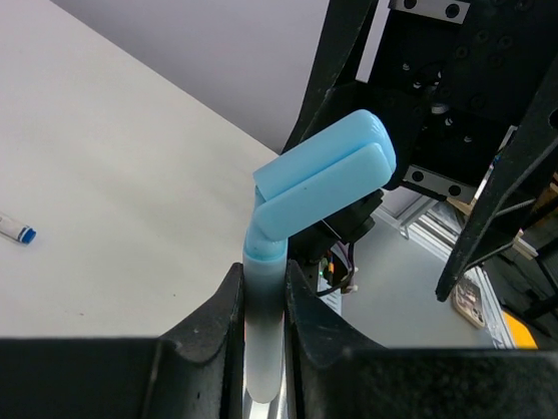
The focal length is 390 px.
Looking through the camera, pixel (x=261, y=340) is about 14.1 centimetres away.
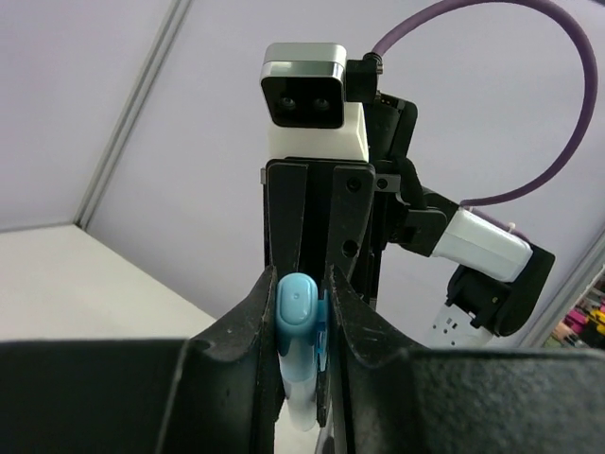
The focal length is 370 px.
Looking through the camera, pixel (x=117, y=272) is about 76.2 centimetres away.
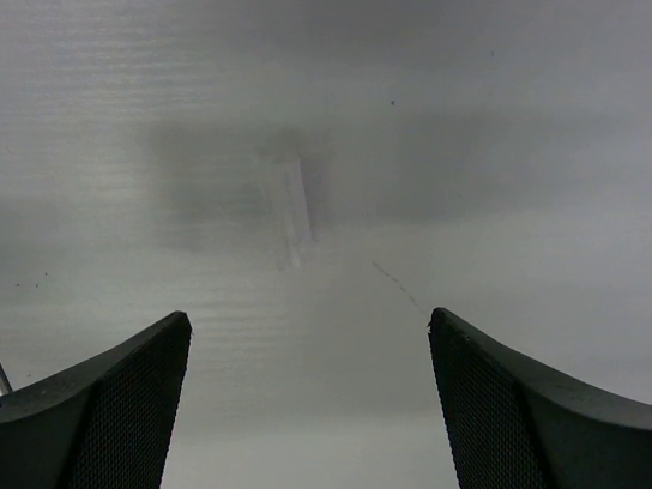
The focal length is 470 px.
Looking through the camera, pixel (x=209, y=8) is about 13.2 centimetres away.
